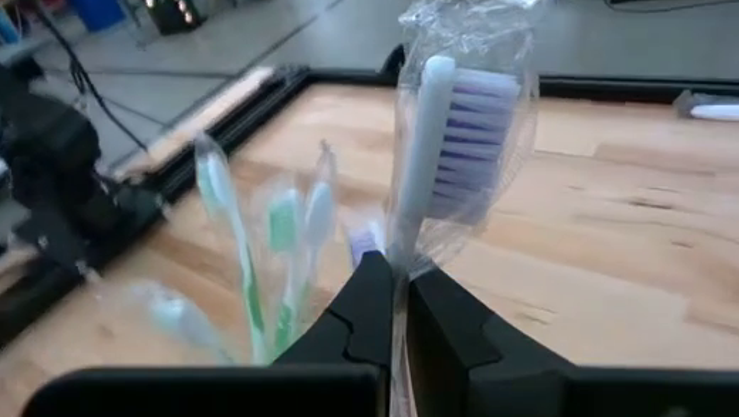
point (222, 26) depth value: 174.9 inches
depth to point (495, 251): 14.9 inches
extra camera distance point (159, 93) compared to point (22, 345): 120.9 inches
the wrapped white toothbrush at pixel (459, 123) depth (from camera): 3.4 inches
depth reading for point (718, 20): 86.7 inches
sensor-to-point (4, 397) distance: 15.7 inches
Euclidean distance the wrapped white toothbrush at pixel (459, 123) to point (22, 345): 20.8 inches
